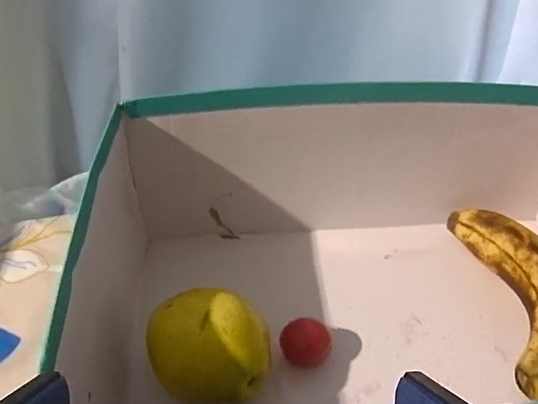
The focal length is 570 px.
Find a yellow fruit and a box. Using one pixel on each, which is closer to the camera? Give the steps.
Yellow fruit: pixel (209, 341), depth ≈ 25.2 cm
Box: pixel (310, 201), depth ≈ 36.2 cm
Depths: 25.2 < 36.2
Closer to the camera: yellow fruit
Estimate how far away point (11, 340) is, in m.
0.327
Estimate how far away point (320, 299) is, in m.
0.334
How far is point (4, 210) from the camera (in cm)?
41.4
